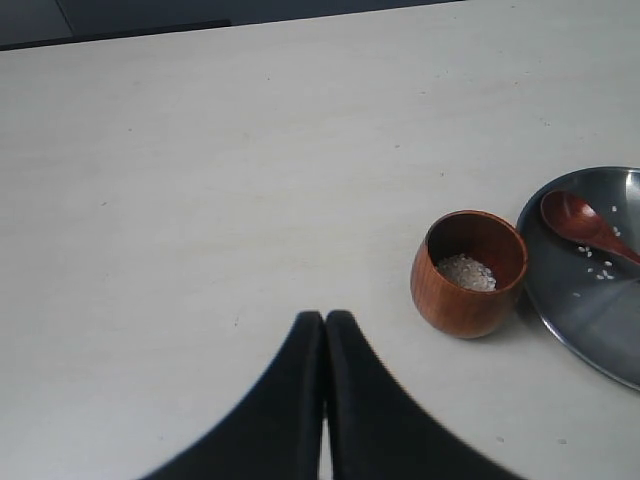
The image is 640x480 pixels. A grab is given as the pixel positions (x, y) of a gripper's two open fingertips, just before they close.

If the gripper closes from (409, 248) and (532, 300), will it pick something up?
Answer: Yes

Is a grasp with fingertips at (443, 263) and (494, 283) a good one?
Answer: No

